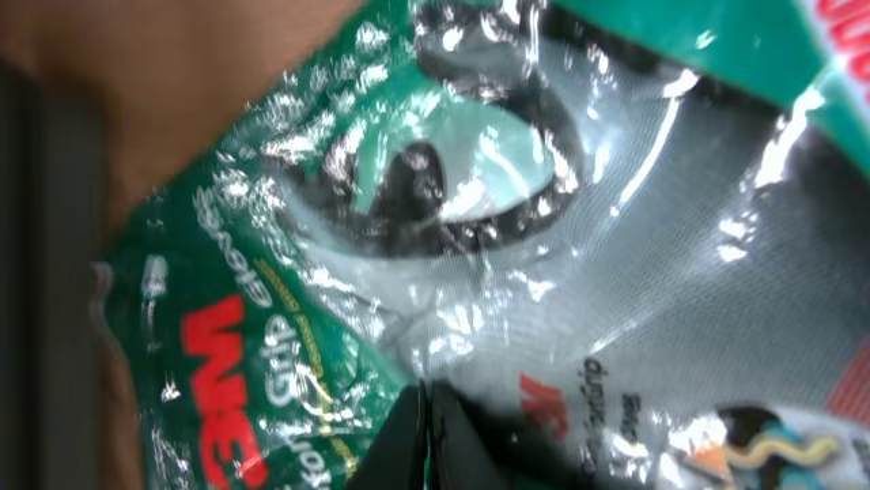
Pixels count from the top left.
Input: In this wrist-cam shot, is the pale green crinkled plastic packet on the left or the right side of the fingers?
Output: right
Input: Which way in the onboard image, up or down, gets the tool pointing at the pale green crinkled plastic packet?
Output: up
